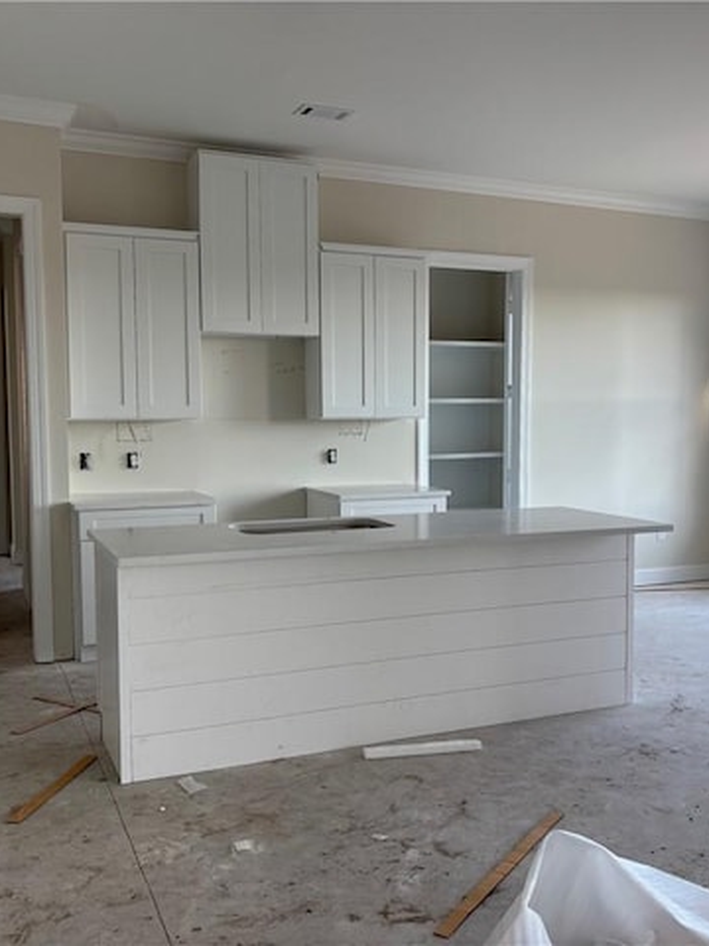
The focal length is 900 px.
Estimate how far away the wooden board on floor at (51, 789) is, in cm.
307.8
